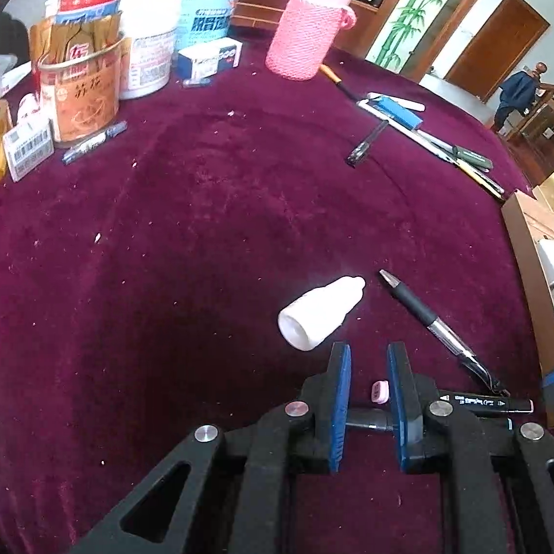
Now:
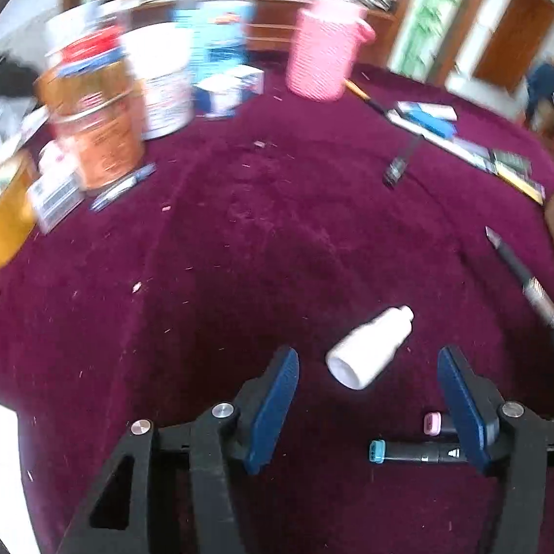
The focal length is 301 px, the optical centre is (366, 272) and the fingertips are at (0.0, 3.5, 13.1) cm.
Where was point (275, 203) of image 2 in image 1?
[239, 169]
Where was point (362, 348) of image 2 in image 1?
[313, 311]
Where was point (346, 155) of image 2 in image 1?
[313, 133]
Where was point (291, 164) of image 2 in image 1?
[259, 135]
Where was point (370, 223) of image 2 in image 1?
[329, 197]
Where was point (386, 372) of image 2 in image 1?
[336, 336]
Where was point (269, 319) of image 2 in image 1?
[223, 277]
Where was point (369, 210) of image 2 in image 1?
[330, 185]
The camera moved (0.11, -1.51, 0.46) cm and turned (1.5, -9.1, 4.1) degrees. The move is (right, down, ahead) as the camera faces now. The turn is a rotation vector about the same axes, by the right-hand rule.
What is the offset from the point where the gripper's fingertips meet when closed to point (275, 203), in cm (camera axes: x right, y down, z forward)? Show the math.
Match in image 1: (239, 169)
Lens distortion: too large to triangulate
Estimated depth ≈ 22.5 cm
Right of the camera ≈ -7.2 cm
Down from the camera ≈ -5.5 cm
From the fingertips = (right, down, depth) - fingertips = (-7.2, -5.5, 22.5) - (0.0, 3.5, 13.1) = (-7.2, -9.0, 9.4) cm
Between the fingers? no
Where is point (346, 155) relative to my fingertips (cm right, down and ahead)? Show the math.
Match in image 1: (313, 133)
Lens distortion: too large to triangulate
Estimated depth ≈ 28.8 cm
Right of the camera ≈ -2.0 cm
Down from the camera ≈ -11.8 cm
From the fingertips = (right, down, depth) - fingertips = (-2.0, -11.8, 28.8) - (0.0, 3.5, 13.1) = (-2.0, -15.3, 15.7) cm
Between the fingers? no
